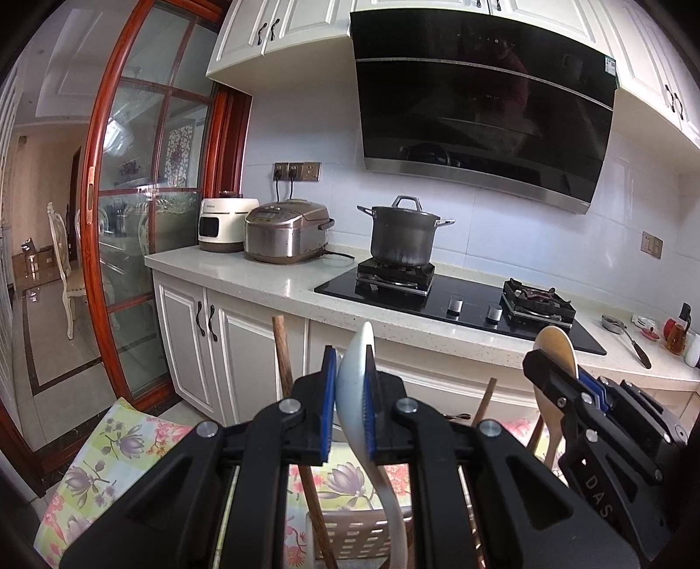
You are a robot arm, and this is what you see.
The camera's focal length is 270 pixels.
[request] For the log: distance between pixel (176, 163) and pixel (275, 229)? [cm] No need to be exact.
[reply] 77 cm.
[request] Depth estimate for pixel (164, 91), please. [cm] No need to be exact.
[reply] 78 cm.
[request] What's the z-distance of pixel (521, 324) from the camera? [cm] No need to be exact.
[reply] 59 cm.
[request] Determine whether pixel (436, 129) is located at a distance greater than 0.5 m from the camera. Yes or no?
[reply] Yes.
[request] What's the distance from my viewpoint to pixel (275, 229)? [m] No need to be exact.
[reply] 0.84 m.
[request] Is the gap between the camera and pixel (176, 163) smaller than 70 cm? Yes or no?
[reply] No.
